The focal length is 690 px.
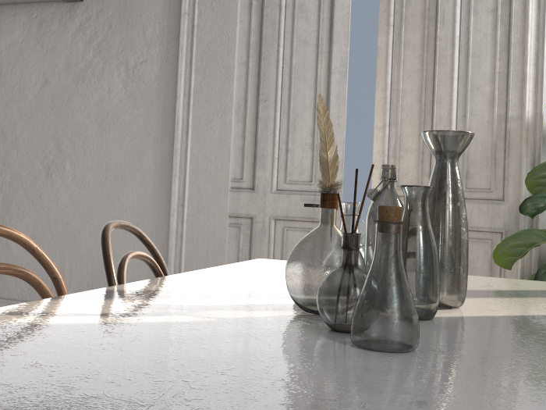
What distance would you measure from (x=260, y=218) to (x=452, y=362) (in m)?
3.75

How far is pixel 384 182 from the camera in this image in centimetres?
149

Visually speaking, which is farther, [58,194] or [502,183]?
[58,194]

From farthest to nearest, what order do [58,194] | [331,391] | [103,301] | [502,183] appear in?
1. [58,194]
2. [502,183]
3. [103,301]
4. [331,391]

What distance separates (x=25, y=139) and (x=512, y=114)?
11.6 feet

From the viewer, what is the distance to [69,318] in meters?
1.14

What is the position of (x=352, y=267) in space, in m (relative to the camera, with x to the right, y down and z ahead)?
(0.13, 0.10, 1.17)

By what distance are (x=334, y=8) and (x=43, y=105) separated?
2.34 m

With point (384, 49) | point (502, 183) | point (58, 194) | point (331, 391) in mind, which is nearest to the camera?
point (331, 391)

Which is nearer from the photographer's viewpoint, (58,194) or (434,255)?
(434,255)

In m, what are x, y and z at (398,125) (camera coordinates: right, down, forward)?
(0.86, -0.55, 4.79)

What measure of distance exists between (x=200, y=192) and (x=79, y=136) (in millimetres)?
1083

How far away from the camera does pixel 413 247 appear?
1.33 meters

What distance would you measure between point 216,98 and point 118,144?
2.73ft

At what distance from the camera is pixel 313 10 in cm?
465

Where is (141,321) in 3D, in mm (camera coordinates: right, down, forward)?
(-219, 193, 1148)

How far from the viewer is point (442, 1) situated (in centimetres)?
458

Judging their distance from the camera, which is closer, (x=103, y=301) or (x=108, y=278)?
(x=103, y=301)

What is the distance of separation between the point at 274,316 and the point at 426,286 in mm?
292

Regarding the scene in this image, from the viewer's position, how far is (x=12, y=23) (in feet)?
17.5

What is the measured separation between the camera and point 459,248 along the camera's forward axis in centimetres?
152

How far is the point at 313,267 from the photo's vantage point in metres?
1.29

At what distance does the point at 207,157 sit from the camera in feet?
15.8
